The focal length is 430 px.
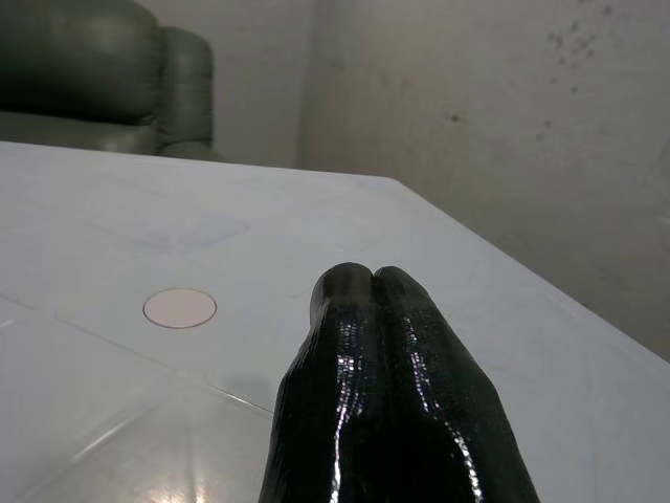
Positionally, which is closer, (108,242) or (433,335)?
(433,335)

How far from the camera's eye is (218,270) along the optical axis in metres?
0.336

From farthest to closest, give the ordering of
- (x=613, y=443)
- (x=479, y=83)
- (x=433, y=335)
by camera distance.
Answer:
1. (x=479, y=83)
2. (x=613, y=443)
3. (x=433, y=335)

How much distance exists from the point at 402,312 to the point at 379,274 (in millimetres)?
21

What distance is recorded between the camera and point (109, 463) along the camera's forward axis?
17.6 centimetres

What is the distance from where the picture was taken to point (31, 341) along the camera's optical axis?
0.227m

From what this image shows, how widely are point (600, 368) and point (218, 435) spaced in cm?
28.5

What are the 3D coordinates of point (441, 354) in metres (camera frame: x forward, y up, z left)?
(0.066, -0.016, -0.016)

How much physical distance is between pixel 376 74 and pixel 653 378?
0.821 metres

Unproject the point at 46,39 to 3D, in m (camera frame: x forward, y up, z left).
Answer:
(0.857, 0.429, 0.598)

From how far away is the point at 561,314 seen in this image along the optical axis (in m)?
0.393

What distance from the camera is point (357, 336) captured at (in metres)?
0.068

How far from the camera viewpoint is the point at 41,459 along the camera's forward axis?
171 mm

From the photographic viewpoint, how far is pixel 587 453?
23.9cm

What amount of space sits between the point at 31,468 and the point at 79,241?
209mm

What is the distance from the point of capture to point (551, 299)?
420 millimetres

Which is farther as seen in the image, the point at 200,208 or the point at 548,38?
the point at 548,38

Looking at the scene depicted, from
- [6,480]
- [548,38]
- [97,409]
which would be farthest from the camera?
[548,38]

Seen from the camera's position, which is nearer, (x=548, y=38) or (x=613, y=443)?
(x=613, y=443)

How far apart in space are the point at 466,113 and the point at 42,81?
0.869m

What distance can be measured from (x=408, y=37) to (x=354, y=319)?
0.925 m

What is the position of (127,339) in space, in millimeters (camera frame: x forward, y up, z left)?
(244, -51, 123)

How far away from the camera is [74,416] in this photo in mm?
192
